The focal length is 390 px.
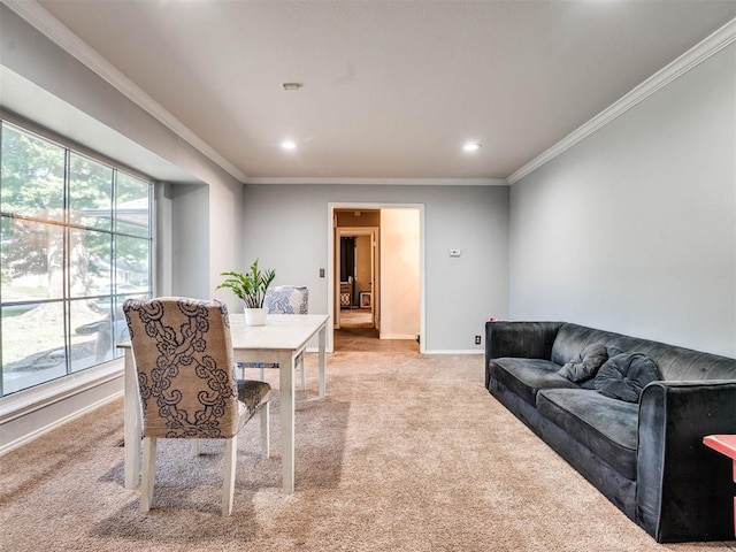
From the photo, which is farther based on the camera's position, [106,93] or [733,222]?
[106,93]

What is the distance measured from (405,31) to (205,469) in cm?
265

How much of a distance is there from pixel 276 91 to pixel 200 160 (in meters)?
1.65

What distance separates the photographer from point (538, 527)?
170 centimetres

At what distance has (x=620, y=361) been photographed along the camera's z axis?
2527 millimetres

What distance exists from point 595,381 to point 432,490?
1369mm

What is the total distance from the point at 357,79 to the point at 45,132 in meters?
2.17

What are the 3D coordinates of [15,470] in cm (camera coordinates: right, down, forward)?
(-192, 106, 214)

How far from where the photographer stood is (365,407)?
323cm

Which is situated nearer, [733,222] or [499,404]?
[733,222]

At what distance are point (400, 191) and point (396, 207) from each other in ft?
0.76

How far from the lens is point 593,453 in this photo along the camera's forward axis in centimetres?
200

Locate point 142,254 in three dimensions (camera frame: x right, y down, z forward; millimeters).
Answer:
(-2329, -219, 4055)

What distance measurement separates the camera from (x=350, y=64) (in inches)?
97.6

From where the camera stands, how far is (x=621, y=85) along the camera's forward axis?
2762 millimetres

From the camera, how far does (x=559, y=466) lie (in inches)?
88.4

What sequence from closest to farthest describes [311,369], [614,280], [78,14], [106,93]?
1. [78,14]
2. [106,93]
3. [614,280]
4. [311,369]

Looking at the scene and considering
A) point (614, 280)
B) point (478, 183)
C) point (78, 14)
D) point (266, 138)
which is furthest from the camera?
point (478, 183)

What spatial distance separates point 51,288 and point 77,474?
1420mm

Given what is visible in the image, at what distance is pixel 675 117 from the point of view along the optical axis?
2.52 meters

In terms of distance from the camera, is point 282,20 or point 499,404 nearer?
point 282,20

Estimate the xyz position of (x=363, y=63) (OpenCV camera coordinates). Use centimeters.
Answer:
(-3, -133, 246)

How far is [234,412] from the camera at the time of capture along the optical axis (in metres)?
1.74
